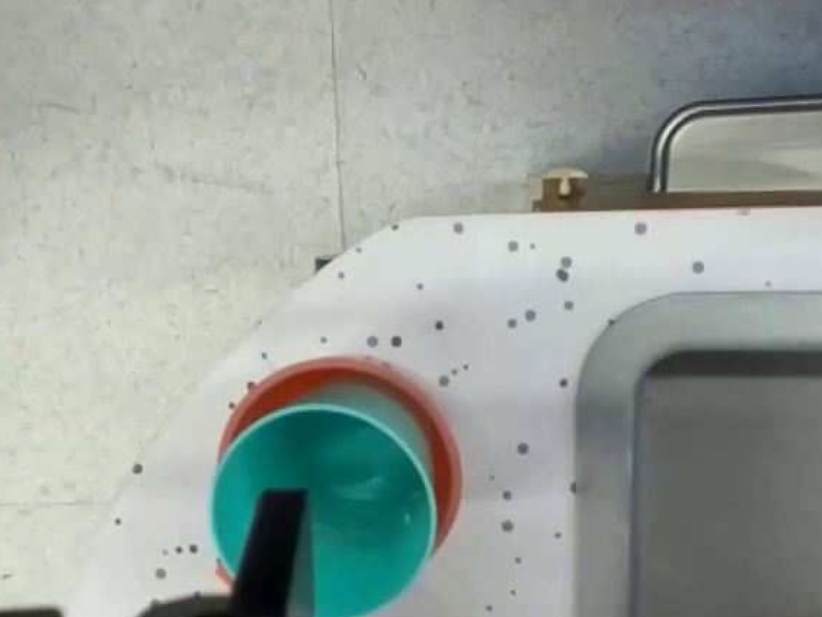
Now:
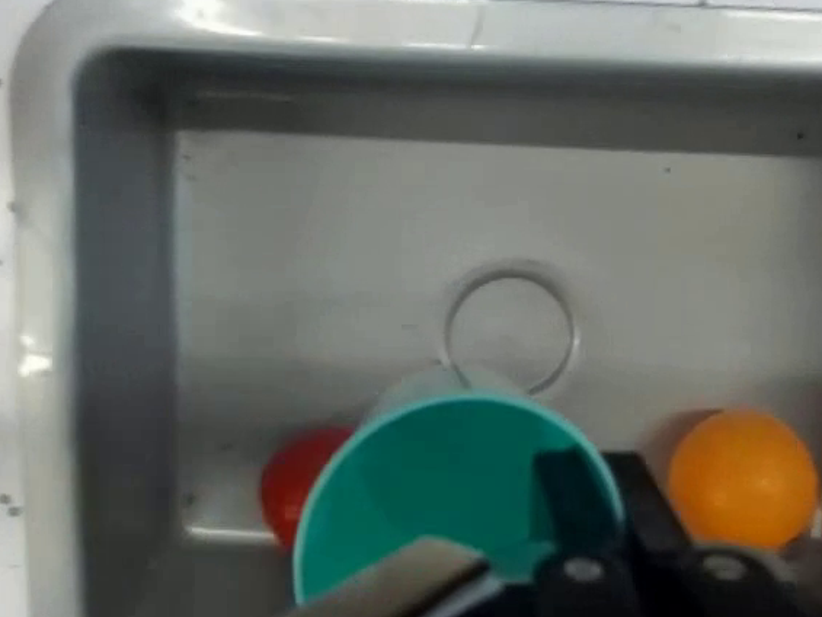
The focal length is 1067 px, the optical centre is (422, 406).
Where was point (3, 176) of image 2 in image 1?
[567, 462]
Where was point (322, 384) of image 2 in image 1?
[772, 600]
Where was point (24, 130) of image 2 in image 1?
[591, 425]
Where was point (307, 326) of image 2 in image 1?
[759, 547]
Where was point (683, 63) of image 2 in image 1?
out of view
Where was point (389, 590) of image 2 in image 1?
on the gripper
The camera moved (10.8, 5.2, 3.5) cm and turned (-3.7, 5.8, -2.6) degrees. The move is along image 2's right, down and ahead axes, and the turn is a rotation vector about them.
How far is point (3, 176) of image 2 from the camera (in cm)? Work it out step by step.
Match in image 1: (567, 462)
Lens distortion: small
With the camera's turn undone = (567, 462) rotated by (3.7, -5.8, 2.6) degrees = (457, 397)
Disparity in x = 457 - 3 = 454 px
Pixels from centre = 457 - 422 = 35 px
Depth = (focal length * move right - pixels from centre * move ahead) / disparity = (1067 * 10.8 - 35 * 3.5) / 454 = (11523.6 - 122.5) / 454 = 11401.1 / 454 = 25.1 cm
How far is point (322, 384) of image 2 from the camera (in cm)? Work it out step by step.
Match in image 1: (772, 600)
Lens distortion: small
With the camera's turn undone = (772, 600) rotated by (3.7, -5.8, 2.6) degrees = (646, 538)
Disparity in x = 646 - 322 = 324 px
Pixels from centre = 646 - 422 = 224 px
Depth = (focal length * move right - pixels from centre * move ahead) / disparity = (1067 * 10.8 - 224 * 3.5) / 324 = (11523.6 - 784) / 324 = 10739.6 / 324 = 33.1 cm
